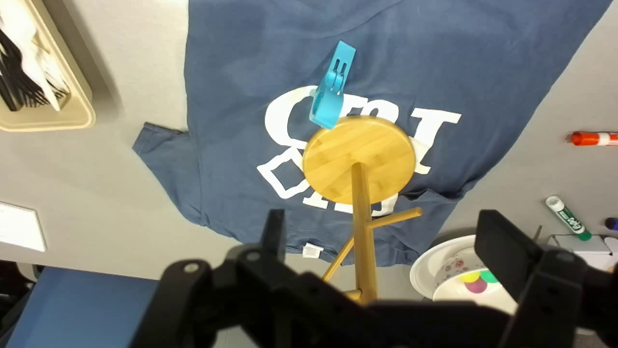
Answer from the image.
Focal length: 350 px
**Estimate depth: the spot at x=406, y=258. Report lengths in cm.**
61.9

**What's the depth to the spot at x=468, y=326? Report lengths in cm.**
8.8

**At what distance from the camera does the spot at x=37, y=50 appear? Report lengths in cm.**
43.0

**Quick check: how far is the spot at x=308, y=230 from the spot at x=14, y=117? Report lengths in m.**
0.447

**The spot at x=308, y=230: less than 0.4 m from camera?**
No.

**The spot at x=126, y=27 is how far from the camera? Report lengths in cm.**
41.5

